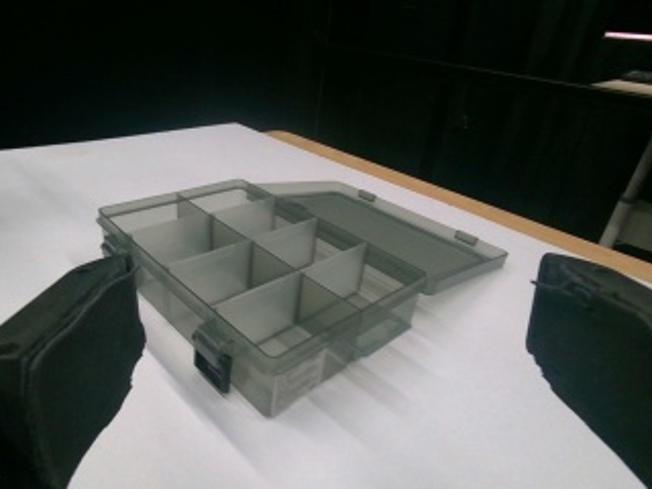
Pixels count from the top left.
When you look at this picture and think about how far things are from the camera, which would you say is nearer, the point at [591, 382] or the point at [243, 157]? Looks like the point at [591, 382].
farther from camera: the point at [561, 161] or the point at [282, 62]? The point at [561, 161] sits farther back.
Check if the point at [467, 62] is closer to camera than the point at [221, 170]. No.
Depth reading at the point at [369, 115]? Estimated at 1.59 meters.
Compute the norm of the vector from the point at [467, 62] to the point at [243, 157]. Approximately 1.08 meters.
